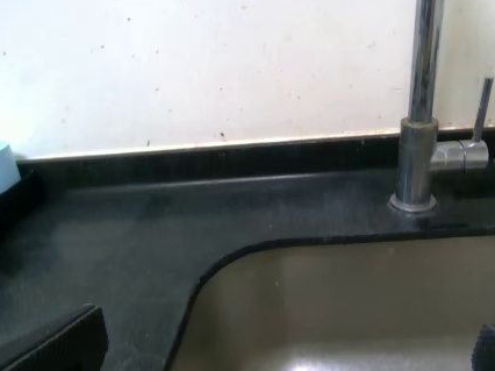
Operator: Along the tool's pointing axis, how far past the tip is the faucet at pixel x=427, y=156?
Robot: About 29.4 cm, forward only.
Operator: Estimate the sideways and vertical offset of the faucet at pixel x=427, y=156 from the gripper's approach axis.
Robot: Go 13.3 cm right and 6.6 cm down.
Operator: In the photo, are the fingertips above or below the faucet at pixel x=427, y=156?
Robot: In the photo, the fingertips are below the faucet at pixel x=427, y=156.
